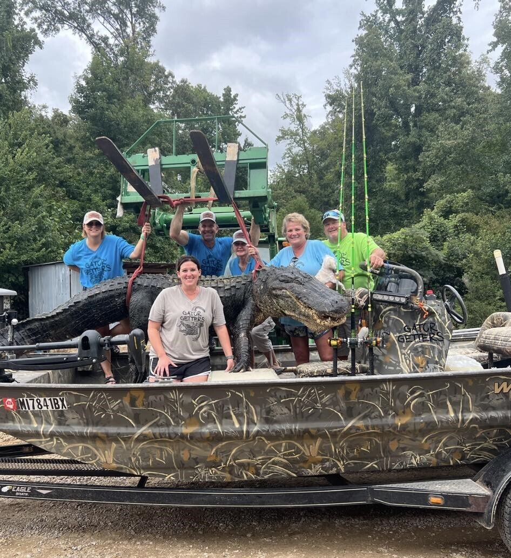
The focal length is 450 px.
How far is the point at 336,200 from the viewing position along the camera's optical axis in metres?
26.1

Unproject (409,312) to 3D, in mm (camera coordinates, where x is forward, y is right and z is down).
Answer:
(2648, 914, 199)

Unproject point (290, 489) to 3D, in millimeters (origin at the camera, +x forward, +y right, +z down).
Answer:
(2131, 167, 1005)

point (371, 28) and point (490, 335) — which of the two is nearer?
point (490, 335)

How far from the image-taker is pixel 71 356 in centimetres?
211

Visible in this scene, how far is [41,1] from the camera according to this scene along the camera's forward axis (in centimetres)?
2597

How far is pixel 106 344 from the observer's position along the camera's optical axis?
2.10 m

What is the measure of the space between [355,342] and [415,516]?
3.62ft

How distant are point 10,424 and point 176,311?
0.98m

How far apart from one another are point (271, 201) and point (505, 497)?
3592 mm

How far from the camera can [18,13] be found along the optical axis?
16.9m

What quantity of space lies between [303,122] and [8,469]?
3087 centimetres

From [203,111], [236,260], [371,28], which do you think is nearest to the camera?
[236,260]

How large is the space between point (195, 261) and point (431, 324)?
4.71 ft

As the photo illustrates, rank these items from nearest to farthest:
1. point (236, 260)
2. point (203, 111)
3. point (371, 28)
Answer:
point (236, 260) → point (371, 28) → point (203, 111)

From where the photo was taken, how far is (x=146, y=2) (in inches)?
1131

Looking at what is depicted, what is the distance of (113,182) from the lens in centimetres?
1638

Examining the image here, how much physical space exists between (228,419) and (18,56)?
18.1 meters

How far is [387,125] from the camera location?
23031 millimetres

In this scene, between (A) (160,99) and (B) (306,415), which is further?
(A) (160,99)

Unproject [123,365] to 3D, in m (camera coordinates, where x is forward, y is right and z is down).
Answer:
(3.59, -1.06, 0.70)

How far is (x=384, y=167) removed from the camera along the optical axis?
24672 millimetres

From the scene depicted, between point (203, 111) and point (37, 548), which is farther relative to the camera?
point (203, 111)
